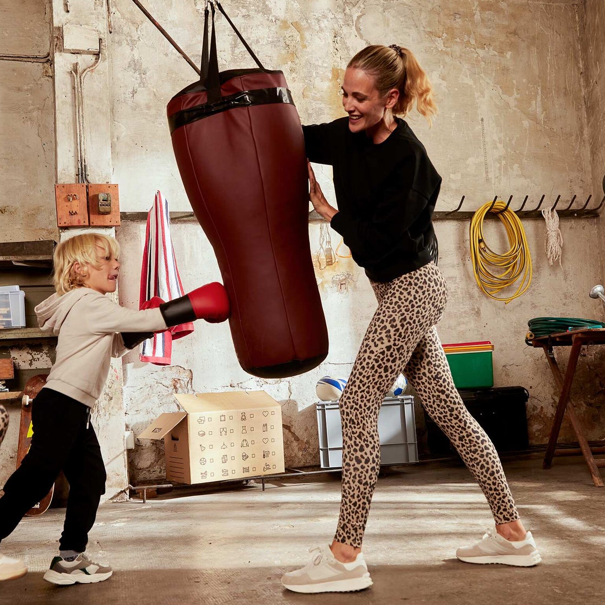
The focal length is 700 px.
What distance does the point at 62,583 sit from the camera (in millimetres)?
2155

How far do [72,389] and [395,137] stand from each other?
122 centimetres

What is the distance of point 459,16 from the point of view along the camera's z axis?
5731mm

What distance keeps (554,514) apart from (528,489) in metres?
0.72

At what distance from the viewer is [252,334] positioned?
1.99 m

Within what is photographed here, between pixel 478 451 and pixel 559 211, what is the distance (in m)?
3.99

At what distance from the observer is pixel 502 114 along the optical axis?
571 centimetres

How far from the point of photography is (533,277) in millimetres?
5613

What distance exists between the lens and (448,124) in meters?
5.61

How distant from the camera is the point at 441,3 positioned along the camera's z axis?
5.70 metres

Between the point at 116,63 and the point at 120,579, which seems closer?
the point at 120,579

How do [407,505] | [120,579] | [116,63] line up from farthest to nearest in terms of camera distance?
1. [116,63]
2. [407,505]
3. [120,579]

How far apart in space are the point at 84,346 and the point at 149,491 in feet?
8.34

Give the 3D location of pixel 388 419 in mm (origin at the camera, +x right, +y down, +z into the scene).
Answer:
(570, 782, 4693)

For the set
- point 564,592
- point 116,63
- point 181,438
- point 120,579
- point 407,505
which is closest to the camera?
point 564,592

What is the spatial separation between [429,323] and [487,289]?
3.60 meters

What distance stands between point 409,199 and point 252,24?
12.5ft

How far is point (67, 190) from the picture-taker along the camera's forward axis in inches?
170

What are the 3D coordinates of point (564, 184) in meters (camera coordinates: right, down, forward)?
(2.11, -0.95, 5.76)

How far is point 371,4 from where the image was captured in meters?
5.56

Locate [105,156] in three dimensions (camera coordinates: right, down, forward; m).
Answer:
(-1.27, -0.95, 4.49)

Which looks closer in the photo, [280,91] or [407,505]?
[280,91]
